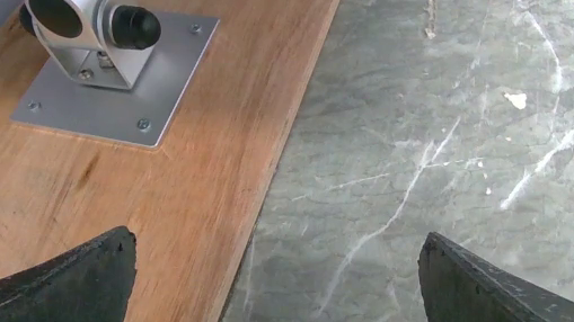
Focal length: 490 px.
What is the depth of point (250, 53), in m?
0.293
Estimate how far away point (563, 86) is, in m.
0.267
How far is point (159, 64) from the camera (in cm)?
29.1
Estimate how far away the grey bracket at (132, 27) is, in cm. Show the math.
True size ≈ 10.1 cm
Edges: (23, 6), (209, 43)
Apparent size = √((209 - 23)² + (43 - 6)²) = 190 px
Depth = focal length × true size / apparent size = 490 × 10.1 / 190 = 26.0 cm
